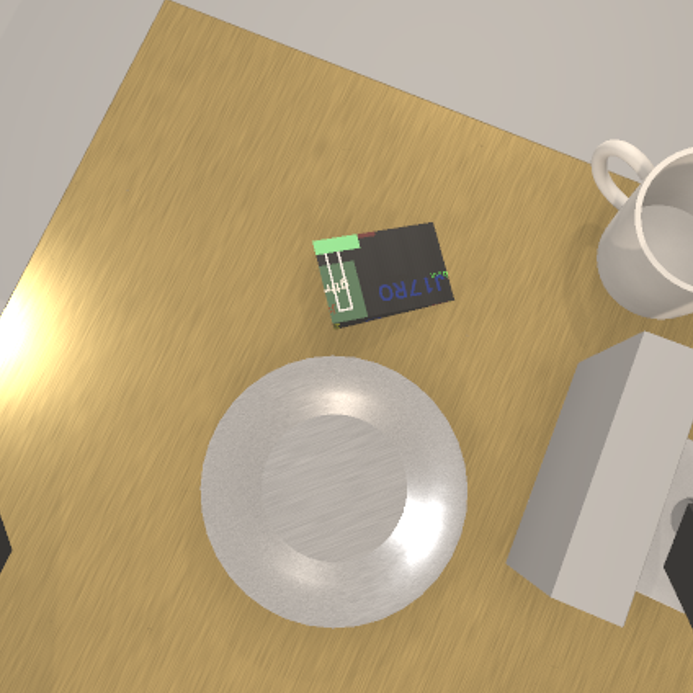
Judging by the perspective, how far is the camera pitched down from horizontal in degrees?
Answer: ~80 deg.
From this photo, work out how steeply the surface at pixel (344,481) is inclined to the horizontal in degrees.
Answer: ~0 deg.
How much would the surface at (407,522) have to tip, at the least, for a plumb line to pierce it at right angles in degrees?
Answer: ~23 deg.
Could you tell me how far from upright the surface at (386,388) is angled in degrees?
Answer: ~62 deg.
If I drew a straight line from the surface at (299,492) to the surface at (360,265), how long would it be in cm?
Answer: ~16 cm.
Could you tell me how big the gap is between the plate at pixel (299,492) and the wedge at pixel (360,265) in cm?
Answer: ~2 cm.
